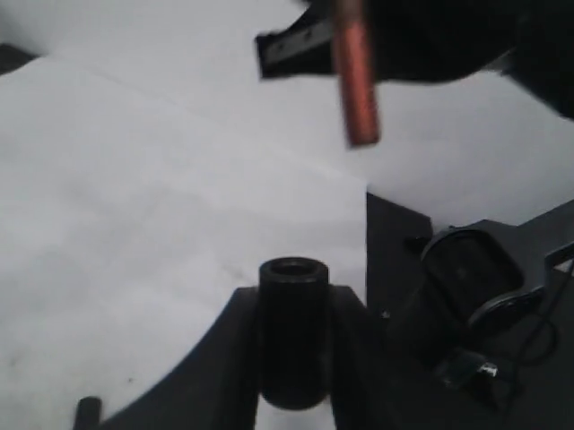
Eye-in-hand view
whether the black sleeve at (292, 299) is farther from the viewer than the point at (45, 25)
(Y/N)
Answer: N
